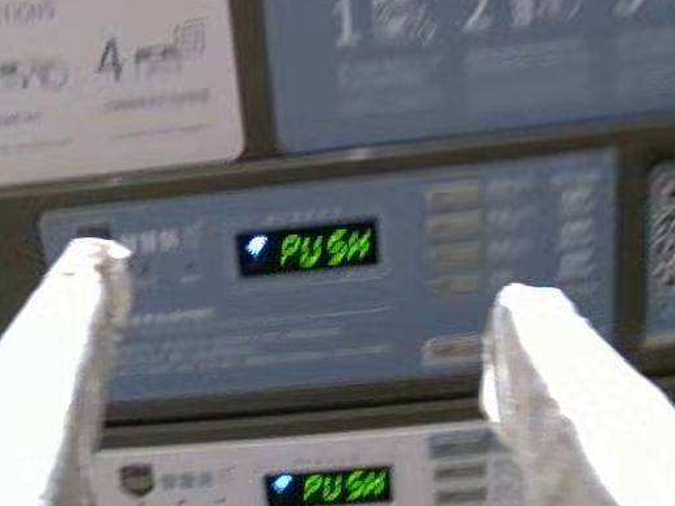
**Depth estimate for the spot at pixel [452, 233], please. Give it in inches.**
roughly 16.7 inches

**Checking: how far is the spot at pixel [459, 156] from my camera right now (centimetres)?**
roughly 41.6 centimetres

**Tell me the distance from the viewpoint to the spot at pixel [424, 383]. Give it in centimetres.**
roughly 43.8 centimetres

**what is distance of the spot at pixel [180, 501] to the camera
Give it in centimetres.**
roughly 44.2 centimetres

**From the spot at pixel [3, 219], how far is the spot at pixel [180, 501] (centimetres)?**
roughly 17.5 centimetres

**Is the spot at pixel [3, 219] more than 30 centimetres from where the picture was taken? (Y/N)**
Y

